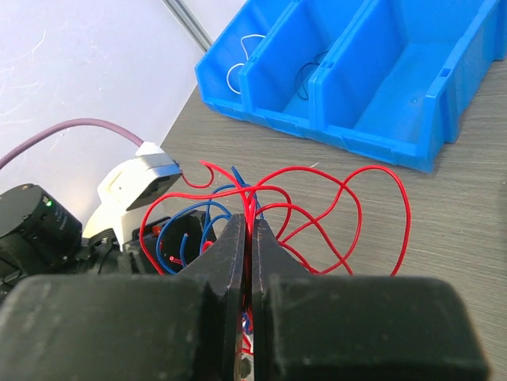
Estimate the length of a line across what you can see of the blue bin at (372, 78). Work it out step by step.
True size ≈ 46.1 cm
Edge pixels: (200, 85), (478, 85)
Apparent size = 478 - 200 = 278 px
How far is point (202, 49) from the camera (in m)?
0.884
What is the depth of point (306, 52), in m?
0.563
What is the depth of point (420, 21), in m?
0.444
